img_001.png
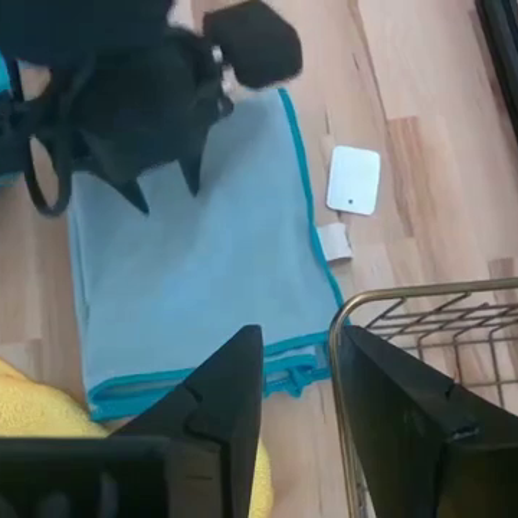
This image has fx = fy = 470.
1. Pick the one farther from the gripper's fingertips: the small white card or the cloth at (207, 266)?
The small white card
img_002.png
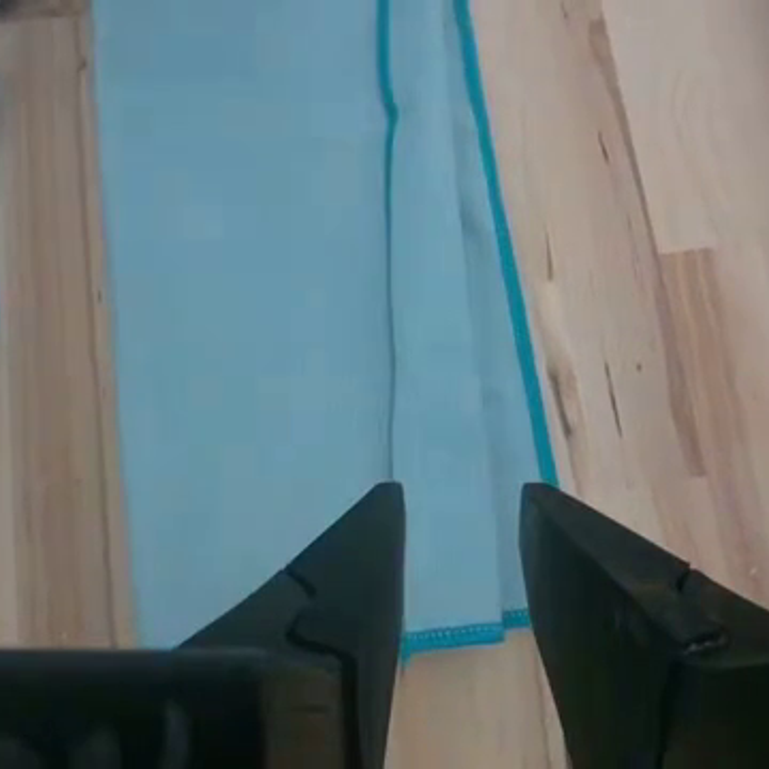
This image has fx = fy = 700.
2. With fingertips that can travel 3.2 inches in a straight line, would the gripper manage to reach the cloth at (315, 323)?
No
